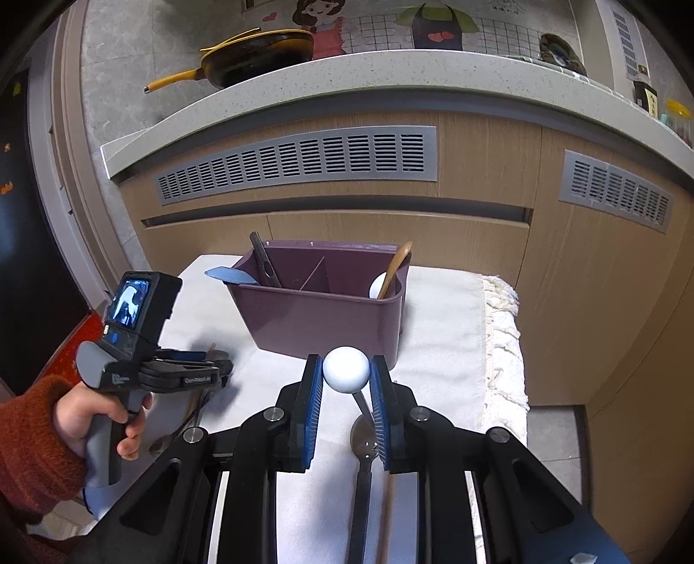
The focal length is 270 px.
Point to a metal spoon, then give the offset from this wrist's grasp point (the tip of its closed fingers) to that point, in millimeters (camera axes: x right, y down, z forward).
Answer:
[364, 438], offset (16, 97, 92)

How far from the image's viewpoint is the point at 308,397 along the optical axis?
91mm

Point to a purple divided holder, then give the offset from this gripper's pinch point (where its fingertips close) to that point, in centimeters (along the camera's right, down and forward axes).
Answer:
[321, 321], offset (-2.3, -1.0, 12.0)

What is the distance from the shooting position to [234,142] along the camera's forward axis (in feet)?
1.23

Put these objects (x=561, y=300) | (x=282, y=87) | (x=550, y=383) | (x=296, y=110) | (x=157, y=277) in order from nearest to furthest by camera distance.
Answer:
1. (x=157, y=277)
2. (x=282, y=87)
3. (x=296, y=110)
4. (x=561, y=300)
5. (x=550, y=383)

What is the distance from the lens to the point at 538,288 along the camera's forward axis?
37.5 centimetres

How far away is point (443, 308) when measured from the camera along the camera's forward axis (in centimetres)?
34.1

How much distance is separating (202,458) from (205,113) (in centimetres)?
47.7

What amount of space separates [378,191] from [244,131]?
243mm

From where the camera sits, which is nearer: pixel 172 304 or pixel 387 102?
pixel 172 304

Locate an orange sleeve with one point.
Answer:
(36,441)

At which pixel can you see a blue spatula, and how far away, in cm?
(226, 273), 24.6 cm

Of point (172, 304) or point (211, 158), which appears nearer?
point (172, 304)

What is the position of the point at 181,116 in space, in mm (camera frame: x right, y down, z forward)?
(-292, -316, 331)

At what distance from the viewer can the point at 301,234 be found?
0.46m

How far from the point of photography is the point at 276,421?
0.252 feet

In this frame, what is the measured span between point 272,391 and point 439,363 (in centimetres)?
18.6

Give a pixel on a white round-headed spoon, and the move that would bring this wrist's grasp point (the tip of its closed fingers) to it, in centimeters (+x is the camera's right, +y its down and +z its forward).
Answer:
[346, 369], offset (-0.1, -0.4, -1.8)

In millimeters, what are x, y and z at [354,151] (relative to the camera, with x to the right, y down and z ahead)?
(13, -202, 343)

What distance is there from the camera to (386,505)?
0.17 metres

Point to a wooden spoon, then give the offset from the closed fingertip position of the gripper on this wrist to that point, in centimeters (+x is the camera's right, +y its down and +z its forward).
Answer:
(395, 264), offset (4.5, -6.3, 11.2)

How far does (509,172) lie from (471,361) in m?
0.26

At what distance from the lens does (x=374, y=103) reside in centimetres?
28.9
